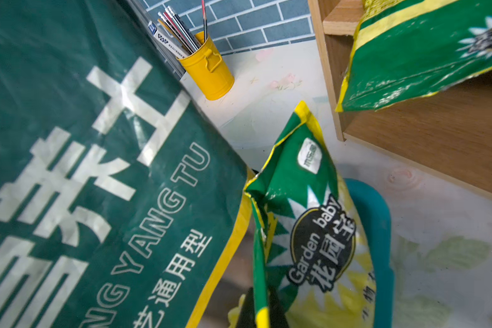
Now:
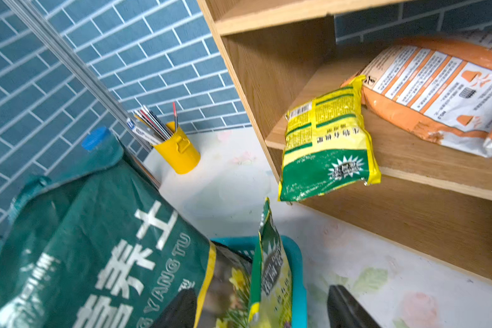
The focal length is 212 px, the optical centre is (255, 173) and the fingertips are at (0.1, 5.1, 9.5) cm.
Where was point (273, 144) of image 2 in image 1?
[337, 26]
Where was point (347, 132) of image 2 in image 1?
out of view
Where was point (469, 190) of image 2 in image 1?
out of view
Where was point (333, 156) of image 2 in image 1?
[476, 11]
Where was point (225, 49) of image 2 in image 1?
out of view
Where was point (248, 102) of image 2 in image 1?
out of view
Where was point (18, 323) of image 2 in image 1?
out of view
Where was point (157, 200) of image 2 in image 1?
[143, 58]
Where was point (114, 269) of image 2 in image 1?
[42, 187]
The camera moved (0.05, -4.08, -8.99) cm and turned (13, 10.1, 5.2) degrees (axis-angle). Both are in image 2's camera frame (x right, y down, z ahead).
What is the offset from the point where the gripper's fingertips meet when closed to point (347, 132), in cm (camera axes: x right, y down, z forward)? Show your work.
Same point in image 1: out of view, so can't triangulate
Depth ≈ 22.9 cm
Right of the camera ≈ 9.9 cm
Down from the camera ≈ -4.1 cm
From the fingertips = (right, down, depth) − fingertips = (9.9, -4.1, 22.9) − (0.1, 5.1, 9.5) = (9.8, -9.2, 13.4) cm
Between the fingers? no
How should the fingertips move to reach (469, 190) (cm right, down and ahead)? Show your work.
Same point in image 1: out of view, so can't triangulate
Depth ≈ 18.4 cm
Right of the camera = (x − centre x) × depth ÷ focal length = (469 − 255) × 18.4 ÷ 212 = 18.6 cm
Down from the camera = (y − centre y) × depth ÷ focal length = (190 − 173) × 18.4 ÷ 212 = 1.5 cm
From the fingertips = (right, down, depth) − fingertips = (18.6, 1.5, 18.4) − (0.1, 5.1, 9.5) = (18.5, -3.6, 8.9) cm
Between the fingers? no
